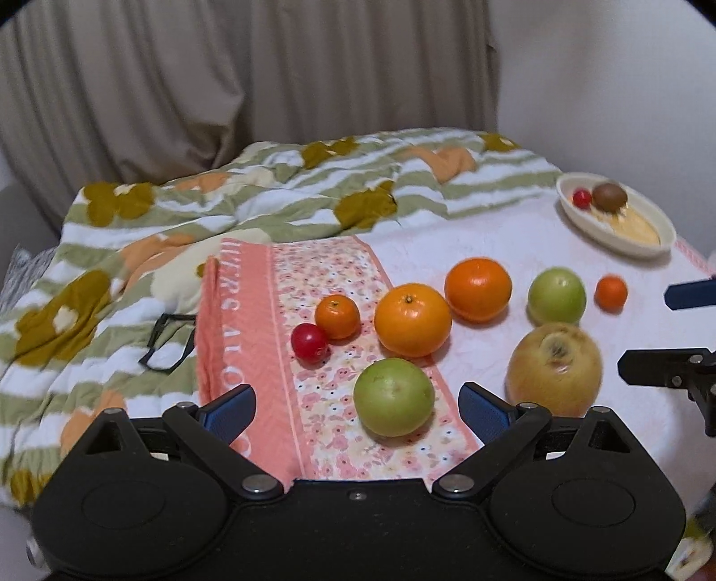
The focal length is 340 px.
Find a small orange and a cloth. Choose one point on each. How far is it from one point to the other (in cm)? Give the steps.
Small orange: at (478, 287), depth: about 25.8 cm
Cloth: at (252, 315), depth: about 31.1 cm
Offset across the image: about 20.0 cm
Depth offset = 31.1 - 25.8 = 5.3 cm
Distance = sqrt(offset across the image^2 + depth offset^2) = sqrt(20.0^2 + 5.3^2) = 20.7 cm
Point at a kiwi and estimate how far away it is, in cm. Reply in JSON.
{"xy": [610, 198], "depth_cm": 36.7}
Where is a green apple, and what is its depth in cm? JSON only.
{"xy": [555, 297], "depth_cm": 23.7}
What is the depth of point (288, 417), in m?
0.234
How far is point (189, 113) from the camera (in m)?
0.943
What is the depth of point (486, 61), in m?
1.082
